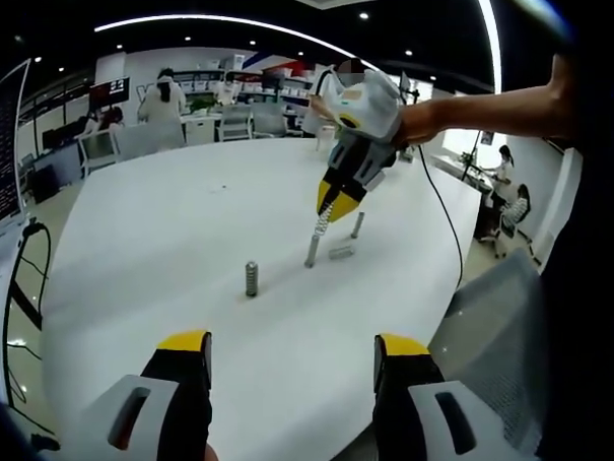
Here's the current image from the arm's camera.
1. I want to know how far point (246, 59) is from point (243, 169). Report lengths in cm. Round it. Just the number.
580
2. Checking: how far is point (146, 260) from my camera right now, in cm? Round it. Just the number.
29
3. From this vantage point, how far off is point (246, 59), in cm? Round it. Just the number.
423
